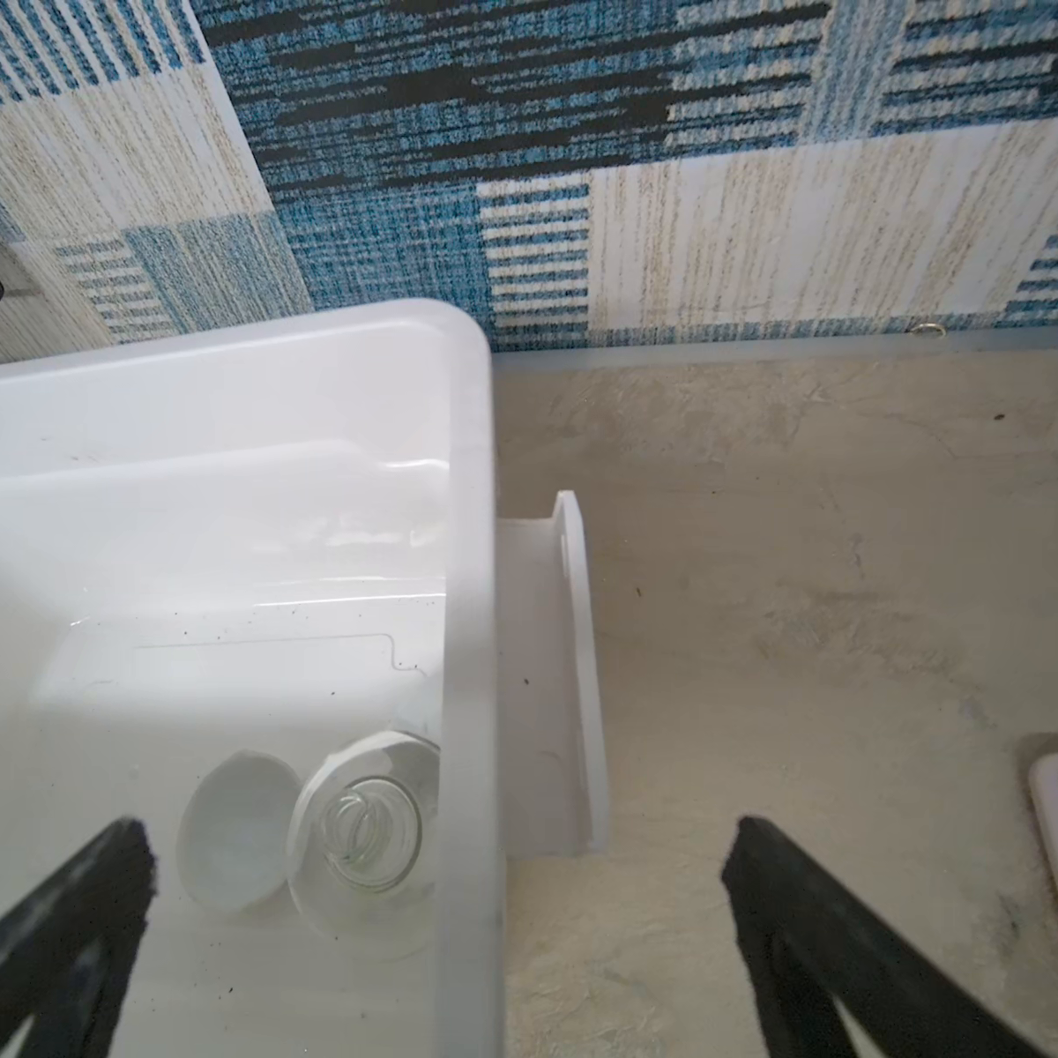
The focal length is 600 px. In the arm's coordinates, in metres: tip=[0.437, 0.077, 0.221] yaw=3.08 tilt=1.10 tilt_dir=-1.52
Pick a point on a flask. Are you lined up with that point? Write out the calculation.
Flask: at (367, 830)
Where the gripper would land if lowered vertically: (467, 887)
Offset right in the image ~ -0.056 m
Offset up in the image ~ 0.030 m
Image right, in the arm's axes = (cos(yaw), sin(yaw)) = (cos(3.08), sin(3.08)) = (-0.998, 0.062)
Image up, in the arm's axes = (-sin(yaw), cos(yaw)) = (-0.062, -0.998)
Move = offset right * image right + offset up * image up = -0.056 * (-0.998, 0.062) + 0.030 * (-0.062, -0.998) = (0.054, -0.033) m
New position = tip + move = (0.437, 0.077) + (0.054, -0.033) = (0.491, 0.044) m
Length of the move = sqrt(0.054**2 + (-0.033)**2) = 0.063 m
Lined up (within 0.02 m)? 0.063 >= 0.02, so no
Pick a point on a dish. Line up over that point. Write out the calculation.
Dish: at (241, 830)
Where the gripper would land if lowered vertically: (467, 887)
Offset right in the image ~ -0.130 m
Offset up in the image ~ 0.040 m
Image right, in the arm's axes = (cos(yaw), sin(yaw)) = (cos(3.08), sin(3.08)) = (-0.998, 0.062)
Image up, in the arm's axes = (-sin(yaw), cos(yaw)) = (-0.062, -0.998)
Move = offset right * image right + offset up * image up = -0.130 * (-0.998, 0.062) + 0.040 * (-0.062, -0.998) = (0.127, -0.048) m
New position = tip + move = (0.437, 0.077) + (0.127, -0.048) = (0.564, 0.029) m
Length of the move = sqrt(0.127**2 + (-0.048)**2) = 0.136 m
Lined up to begin with (within 0.02 m)? 0.136 >= 0.02, so no
